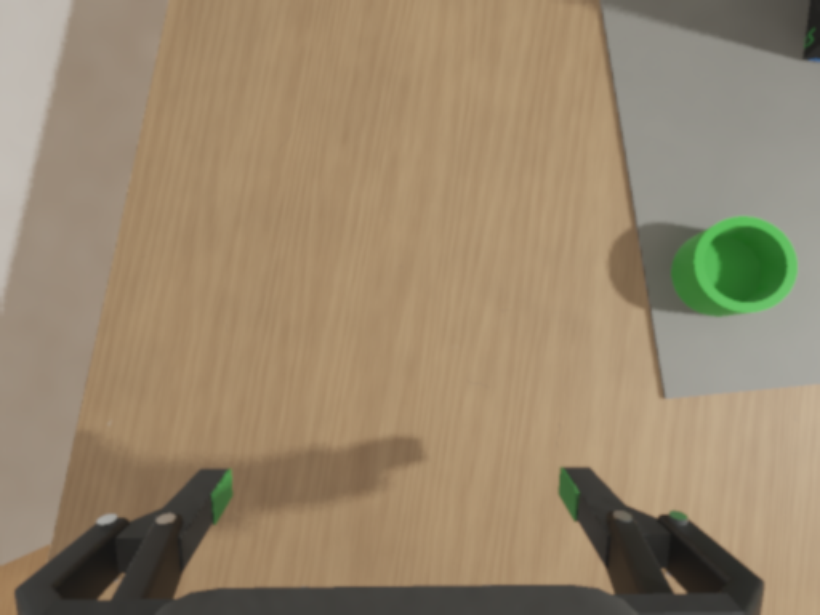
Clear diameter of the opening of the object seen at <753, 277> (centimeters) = 3.0 cm
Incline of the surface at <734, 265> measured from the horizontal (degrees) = 0 deg
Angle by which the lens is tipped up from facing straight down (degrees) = 8 deg
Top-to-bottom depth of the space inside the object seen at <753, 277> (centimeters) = 1.7 cm
